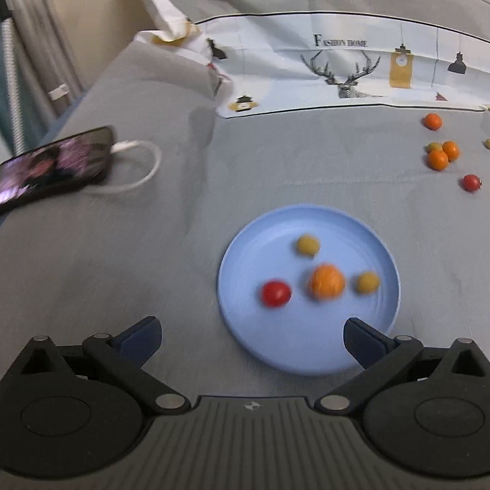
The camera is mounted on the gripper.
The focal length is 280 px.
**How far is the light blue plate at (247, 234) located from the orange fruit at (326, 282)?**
Estimated: 107 mm.

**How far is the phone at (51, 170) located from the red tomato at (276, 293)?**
Estimated: 255 mm.

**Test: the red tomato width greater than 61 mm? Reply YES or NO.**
NO.

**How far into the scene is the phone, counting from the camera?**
About 203 mm.

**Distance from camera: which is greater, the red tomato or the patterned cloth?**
Looks like the patterned cloth.

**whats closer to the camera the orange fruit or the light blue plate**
The orange fruit is closer to the camera.

